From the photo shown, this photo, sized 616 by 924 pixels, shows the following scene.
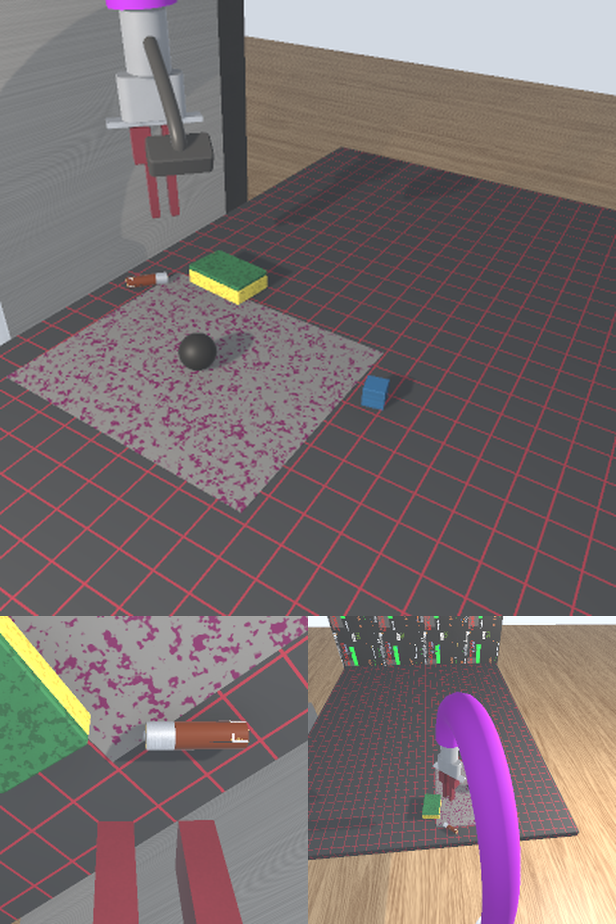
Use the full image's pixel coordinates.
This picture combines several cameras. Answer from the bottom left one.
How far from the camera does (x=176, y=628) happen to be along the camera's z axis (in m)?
0.208

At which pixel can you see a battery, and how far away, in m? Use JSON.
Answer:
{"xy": [195, 735], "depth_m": 0.228}

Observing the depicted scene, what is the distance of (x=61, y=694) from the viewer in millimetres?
210

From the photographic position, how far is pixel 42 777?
0.836 feet

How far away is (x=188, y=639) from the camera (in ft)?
0.693
